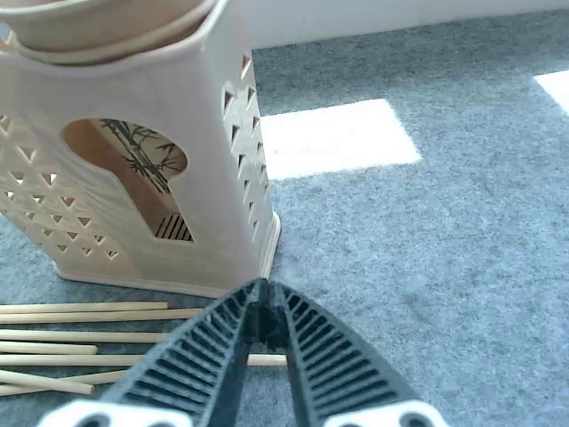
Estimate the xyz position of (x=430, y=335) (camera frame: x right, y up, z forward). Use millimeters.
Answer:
(75, -67, 221)

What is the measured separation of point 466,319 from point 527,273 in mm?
52

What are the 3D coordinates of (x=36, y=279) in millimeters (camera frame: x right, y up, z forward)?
(-167, -43, 260)

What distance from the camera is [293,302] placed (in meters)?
0.115

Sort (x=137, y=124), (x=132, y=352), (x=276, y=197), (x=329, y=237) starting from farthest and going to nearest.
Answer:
(x=276, y=197), (x=329, y=237), (x=132, y=352), (x=137, y=124)

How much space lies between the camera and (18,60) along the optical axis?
0.408 ft

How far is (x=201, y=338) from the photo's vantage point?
0.097 meters

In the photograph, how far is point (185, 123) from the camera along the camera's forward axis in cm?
13.8

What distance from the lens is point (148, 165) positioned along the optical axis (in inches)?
6.47

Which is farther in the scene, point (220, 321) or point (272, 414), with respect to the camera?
point (272, 414)

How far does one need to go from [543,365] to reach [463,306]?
0.154 ft

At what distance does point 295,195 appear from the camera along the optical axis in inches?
11.50

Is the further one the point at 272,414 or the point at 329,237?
the point at 329,237

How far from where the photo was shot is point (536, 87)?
356 millimetres

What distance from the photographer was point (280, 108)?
358mm

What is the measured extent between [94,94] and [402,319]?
187mm

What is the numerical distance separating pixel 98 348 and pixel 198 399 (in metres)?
0.178
